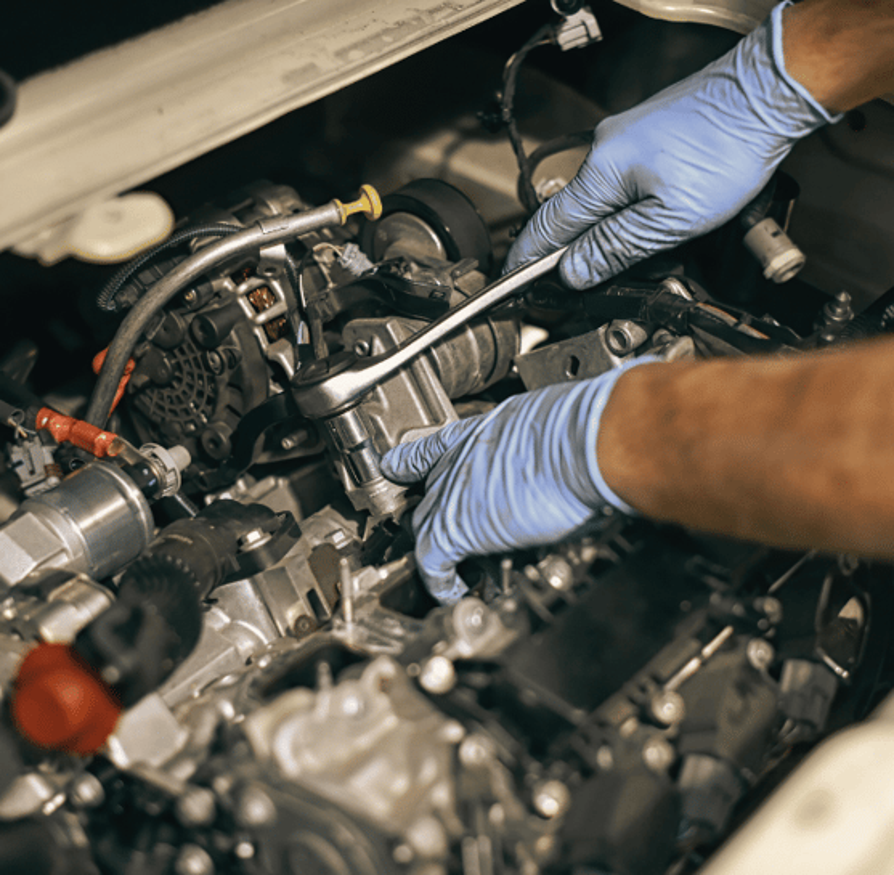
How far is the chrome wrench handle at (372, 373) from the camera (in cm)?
74.8
